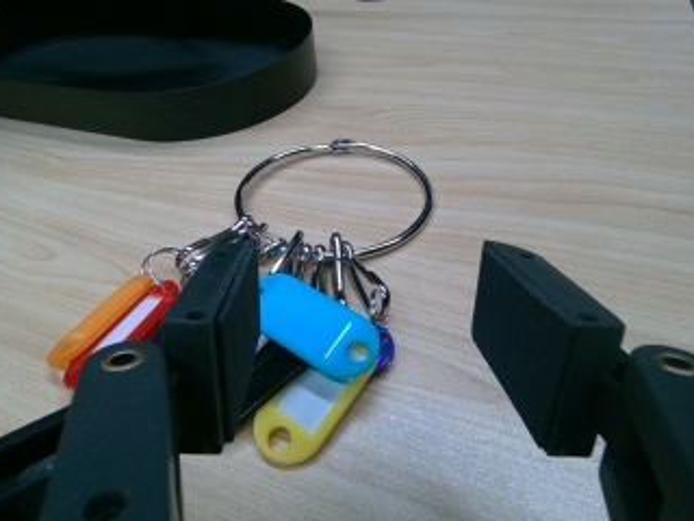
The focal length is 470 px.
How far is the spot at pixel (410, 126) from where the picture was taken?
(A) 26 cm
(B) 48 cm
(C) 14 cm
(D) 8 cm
(A)
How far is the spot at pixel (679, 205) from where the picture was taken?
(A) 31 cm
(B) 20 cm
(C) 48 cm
(B)
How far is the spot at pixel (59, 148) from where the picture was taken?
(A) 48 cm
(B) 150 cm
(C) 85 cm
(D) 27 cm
(D)
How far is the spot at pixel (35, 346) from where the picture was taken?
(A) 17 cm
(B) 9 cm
(A)
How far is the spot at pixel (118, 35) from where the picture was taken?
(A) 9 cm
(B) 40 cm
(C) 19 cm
(B)
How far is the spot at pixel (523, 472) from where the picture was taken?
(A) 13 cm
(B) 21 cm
(A)
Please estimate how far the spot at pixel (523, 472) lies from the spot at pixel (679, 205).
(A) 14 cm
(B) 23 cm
(A)
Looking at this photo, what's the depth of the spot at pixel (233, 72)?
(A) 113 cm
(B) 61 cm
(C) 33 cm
(C)
